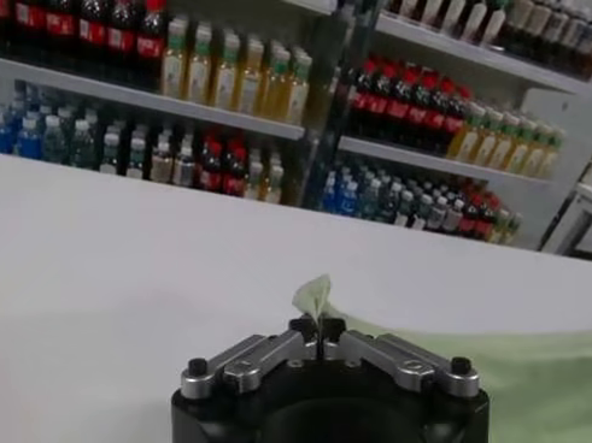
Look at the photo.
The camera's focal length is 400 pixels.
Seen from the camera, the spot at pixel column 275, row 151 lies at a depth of 55.6 inches.
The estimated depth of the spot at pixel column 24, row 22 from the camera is 38.3 inches.
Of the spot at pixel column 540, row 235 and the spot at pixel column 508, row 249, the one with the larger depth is the spot at pixel column 540, row 235.
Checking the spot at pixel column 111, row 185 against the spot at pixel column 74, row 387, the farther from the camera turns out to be the spot at pixel column 111, row 185.
